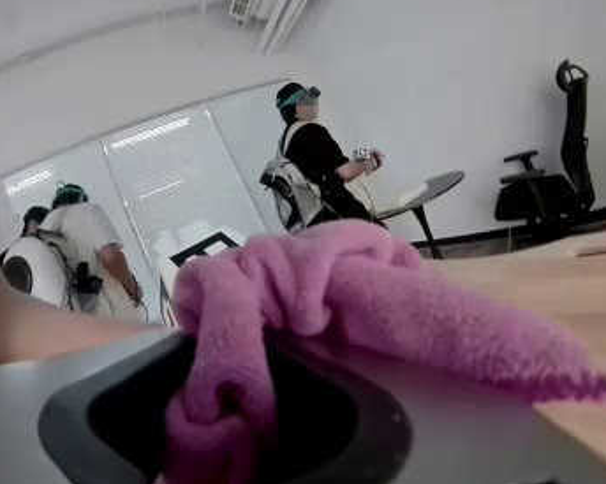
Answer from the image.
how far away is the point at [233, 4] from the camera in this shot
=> About 182 centimeters.
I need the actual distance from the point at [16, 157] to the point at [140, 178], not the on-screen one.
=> About 127 centimeters.
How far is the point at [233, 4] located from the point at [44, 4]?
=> About 176 centimeters.
